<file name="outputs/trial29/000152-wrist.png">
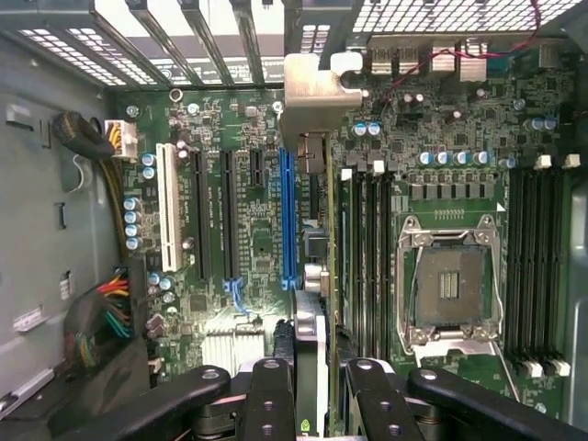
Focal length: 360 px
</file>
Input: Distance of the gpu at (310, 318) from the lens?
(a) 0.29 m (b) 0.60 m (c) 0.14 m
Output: c
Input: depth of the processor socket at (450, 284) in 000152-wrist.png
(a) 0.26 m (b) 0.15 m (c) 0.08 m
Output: a
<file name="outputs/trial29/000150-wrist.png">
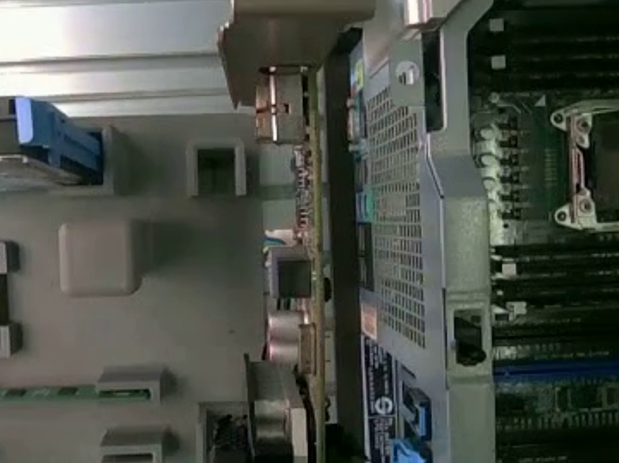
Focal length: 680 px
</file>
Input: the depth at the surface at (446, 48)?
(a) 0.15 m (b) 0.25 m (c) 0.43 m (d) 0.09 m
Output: b
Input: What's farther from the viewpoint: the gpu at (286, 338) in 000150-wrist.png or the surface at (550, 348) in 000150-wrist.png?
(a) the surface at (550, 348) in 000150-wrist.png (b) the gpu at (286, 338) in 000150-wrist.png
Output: a
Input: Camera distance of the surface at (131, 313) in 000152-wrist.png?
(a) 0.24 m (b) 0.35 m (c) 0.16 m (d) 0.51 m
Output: a
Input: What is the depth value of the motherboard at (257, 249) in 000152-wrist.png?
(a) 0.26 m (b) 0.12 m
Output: a
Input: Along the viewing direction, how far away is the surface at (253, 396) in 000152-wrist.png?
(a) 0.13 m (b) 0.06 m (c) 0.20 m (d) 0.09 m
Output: d
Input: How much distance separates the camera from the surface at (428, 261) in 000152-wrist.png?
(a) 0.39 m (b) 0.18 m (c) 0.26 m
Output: c
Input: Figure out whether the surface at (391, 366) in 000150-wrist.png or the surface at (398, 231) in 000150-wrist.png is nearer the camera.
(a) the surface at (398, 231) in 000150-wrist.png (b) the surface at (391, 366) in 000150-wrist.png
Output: a
